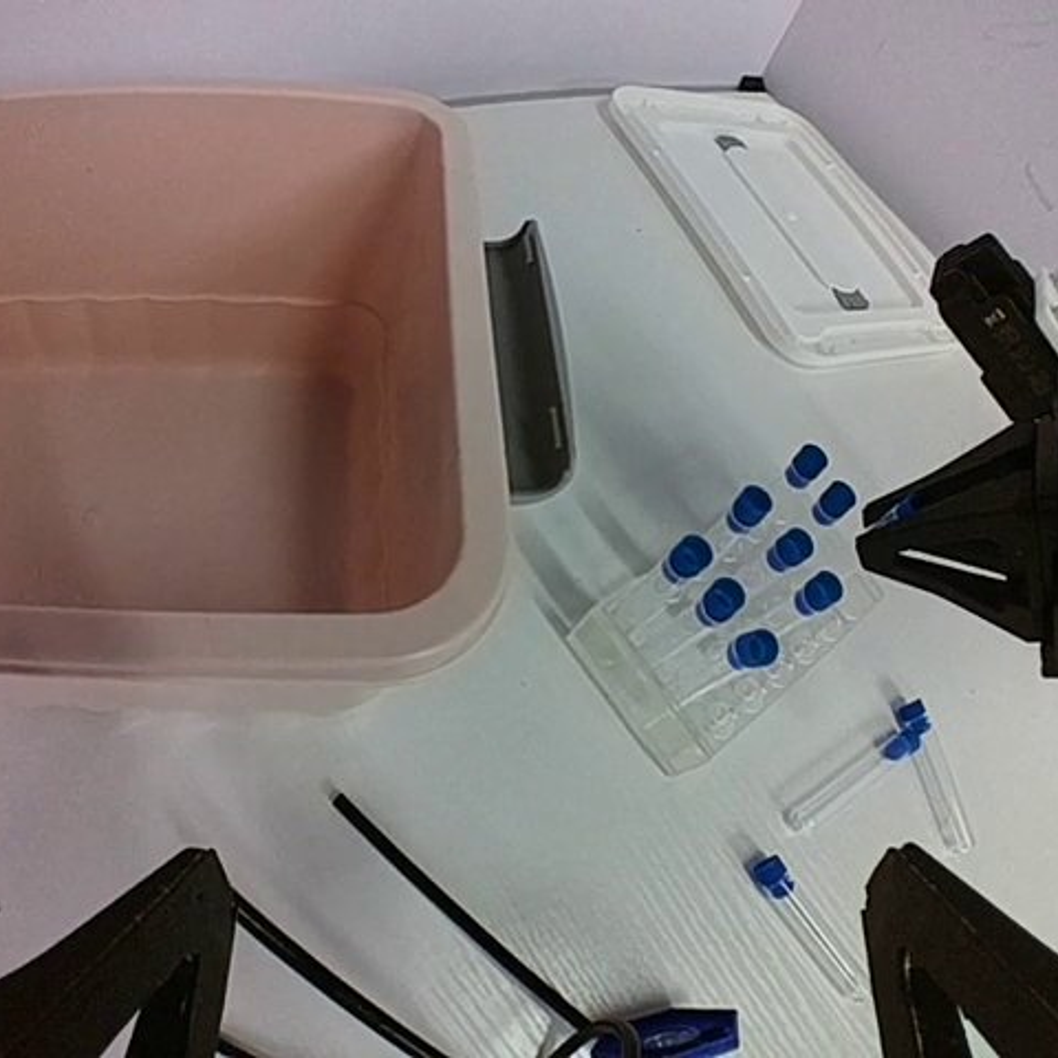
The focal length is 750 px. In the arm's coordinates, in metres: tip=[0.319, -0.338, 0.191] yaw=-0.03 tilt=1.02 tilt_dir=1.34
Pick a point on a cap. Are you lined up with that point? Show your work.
Cap: pixel (810, 461)
Where the gripper would land if it went straight down: (396, 912)
Error right in the picture ≈ 0.138 m
Error up in the picture ≈ 0.166 m
Picture right, in the arm's axes = (cos(yaw), sin(yaw)) = (cos(-0.03), sin(-0.03)) = (1.000, -0.030)
Picture up, in the arm's axes = (-sin(yaw), cos(yaw)) = (0.030, 1.000)
Move = error right × picture right + error up × picture up = 0.138 × (1.000, -0.030) + 0.166 × (0.030, 1.000) = (0.143, 0.162) m
Goal = tip + move = (0.319, -0.338) + (0.143, 0.162) = (0.462, -0.176) m
Length of the move = √(0.143² + 0.162²) = 0.216 m
Lined up (within 0.02 m)? 0.216 ≥ 0.02, so no
